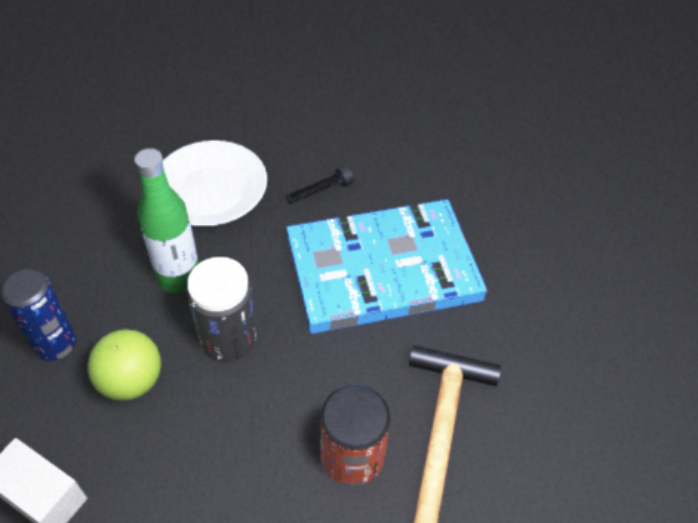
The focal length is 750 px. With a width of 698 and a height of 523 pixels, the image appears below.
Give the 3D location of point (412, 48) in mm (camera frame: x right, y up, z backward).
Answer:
(114, 385, -1341)

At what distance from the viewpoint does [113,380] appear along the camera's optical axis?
34.09 inches

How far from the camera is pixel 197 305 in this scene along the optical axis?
86.6 cm

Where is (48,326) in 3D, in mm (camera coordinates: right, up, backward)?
(-358, -77, -890)

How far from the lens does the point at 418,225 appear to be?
106.6 cm

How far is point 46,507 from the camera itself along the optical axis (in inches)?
31.08

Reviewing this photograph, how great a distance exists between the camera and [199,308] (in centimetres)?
86.5

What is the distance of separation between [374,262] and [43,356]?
0.44 meters

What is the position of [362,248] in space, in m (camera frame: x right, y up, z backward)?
(0.018, 0.019, -1.039)

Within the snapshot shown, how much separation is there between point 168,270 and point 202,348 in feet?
0.37

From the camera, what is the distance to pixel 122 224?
1.08m

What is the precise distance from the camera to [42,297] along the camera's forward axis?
33.58 inches

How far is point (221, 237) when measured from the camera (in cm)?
107.4

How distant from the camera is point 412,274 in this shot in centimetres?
101.5

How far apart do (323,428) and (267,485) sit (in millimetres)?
126

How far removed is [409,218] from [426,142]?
0.18 meters
